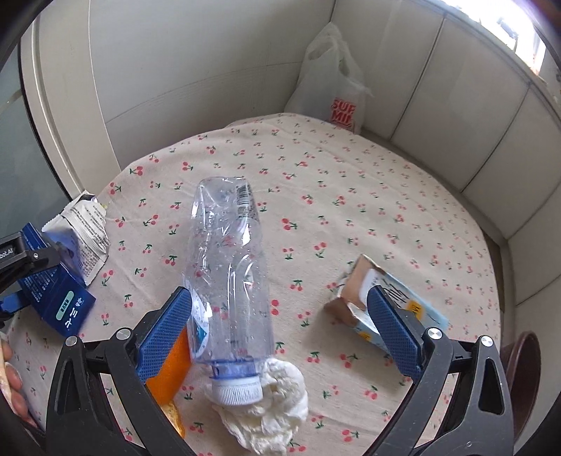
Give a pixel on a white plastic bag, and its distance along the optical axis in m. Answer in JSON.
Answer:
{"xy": [333, 88], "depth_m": 0.580}

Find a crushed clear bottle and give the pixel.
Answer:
(228, 274)

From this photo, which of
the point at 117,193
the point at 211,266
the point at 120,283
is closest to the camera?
the point at 211,266

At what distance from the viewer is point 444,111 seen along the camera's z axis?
541 mm

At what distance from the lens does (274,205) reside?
0.240 meters

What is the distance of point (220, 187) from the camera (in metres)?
0.184

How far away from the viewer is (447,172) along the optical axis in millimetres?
696

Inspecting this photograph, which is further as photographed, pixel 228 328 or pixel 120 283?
pixel 120 283

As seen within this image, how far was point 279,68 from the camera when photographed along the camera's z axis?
0.545 metres

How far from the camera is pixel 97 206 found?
0.172 metres

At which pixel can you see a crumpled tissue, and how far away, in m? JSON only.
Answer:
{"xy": [270, 410], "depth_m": 0.106}

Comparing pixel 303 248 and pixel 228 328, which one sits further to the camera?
pixel 303 248

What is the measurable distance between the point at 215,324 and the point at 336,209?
0.190 metres

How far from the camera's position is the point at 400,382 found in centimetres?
14.3

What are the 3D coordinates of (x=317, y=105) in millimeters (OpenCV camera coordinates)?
(125, -416, 637)

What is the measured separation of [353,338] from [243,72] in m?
0.598

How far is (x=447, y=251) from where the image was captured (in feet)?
0.804

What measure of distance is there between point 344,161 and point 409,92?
2.035 ft

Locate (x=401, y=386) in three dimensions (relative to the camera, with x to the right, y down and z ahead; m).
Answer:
(0.115, 0.150, 0.141)

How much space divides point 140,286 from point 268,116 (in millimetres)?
361

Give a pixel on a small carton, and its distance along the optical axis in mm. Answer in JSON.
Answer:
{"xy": [402, 293], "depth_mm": 165}
